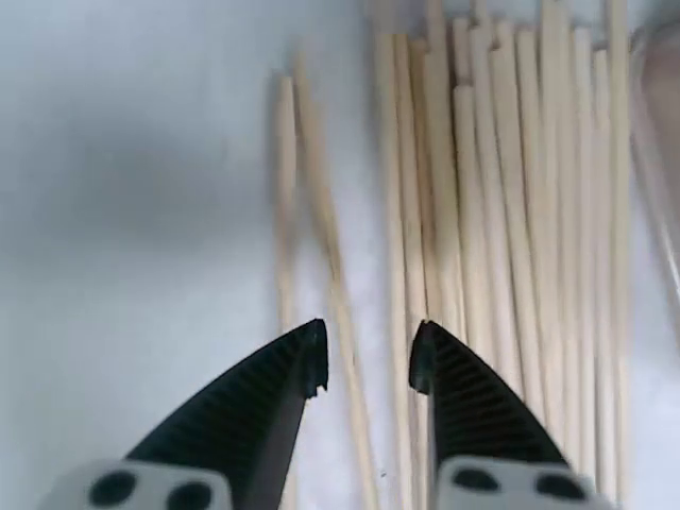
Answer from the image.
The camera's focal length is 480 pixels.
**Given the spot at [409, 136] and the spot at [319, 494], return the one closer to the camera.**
the spot at [409, 136]

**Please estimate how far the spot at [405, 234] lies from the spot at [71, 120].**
105 mm

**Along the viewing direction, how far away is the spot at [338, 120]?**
148 mm

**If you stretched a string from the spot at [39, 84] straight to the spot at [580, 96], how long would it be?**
163 mm

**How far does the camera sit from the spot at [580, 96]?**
154 mm

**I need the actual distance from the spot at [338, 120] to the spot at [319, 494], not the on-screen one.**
132 mm

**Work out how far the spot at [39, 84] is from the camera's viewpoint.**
137 mm

